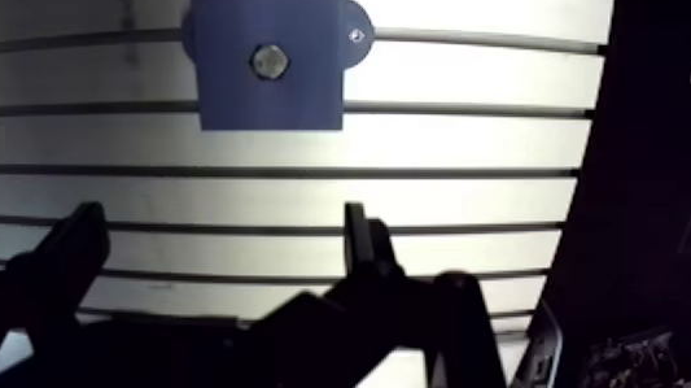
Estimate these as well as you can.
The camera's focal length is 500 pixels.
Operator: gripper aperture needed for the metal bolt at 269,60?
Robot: roughly 18 millimeters
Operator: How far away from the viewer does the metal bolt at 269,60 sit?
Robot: roughly 241 millimeters
